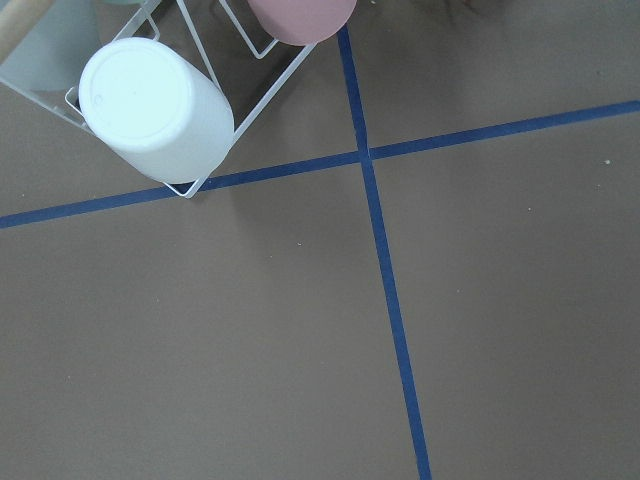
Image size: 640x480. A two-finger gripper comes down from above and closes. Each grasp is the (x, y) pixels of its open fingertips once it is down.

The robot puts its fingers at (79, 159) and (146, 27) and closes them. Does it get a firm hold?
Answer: Yes

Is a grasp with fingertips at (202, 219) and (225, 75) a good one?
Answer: No

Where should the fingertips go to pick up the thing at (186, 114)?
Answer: [[111, 173], [208, 56]]

